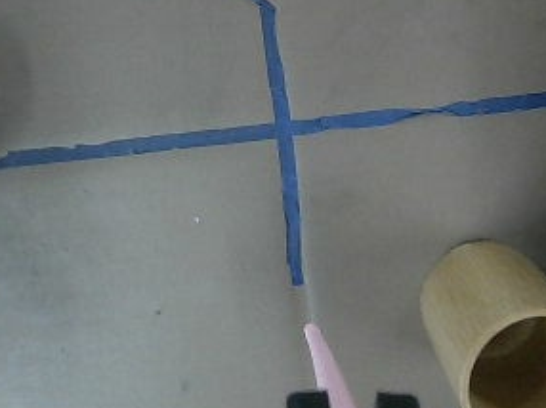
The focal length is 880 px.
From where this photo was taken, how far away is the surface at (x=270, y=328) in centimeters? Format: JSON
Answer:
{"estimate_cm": 58.0}
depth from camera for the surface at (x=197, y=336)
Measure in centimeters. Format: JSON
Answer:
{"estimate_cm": 58.2}
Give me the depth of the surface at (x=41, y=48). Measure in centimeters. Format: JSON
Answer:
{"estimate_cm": 54.5}
